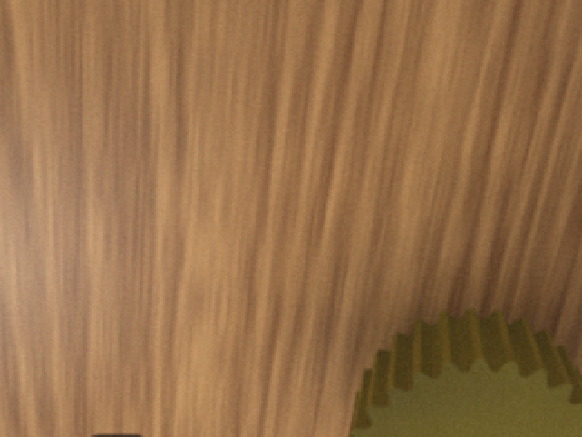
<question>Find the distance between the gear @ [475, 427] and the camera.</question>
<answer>Maybe 0.111 m.</answer>
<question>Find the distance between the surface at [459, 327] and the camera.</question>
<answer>Maybe 0.126 m.</answer>
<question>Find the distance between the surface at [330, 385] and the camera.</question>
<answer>Maybe 0.140 m.</answer>
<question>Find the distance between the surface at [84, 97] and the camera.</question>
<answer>Maybe 0.133 m.</answer>
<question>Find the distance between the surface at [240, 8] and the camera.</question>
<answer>Maybe 0.123 m.</answer>
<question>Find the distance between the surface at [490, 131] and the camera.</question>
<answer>Maybe 0.119 m.</answer>
